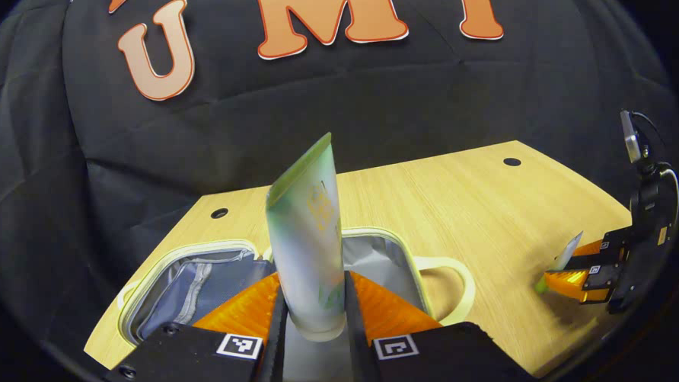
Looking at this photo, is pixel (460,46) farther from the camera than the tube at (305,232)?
yes
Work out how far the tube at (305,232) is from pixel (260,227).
approximately 52.6 centimeters
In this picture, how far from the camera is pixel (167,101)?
approximately 54.4 centimeters
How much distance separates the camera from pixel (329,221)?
approximately 10.4 centimeters
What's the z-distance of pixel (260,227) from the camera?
approximately 58.0 centimeters
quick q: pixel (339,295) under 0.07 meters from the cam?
no
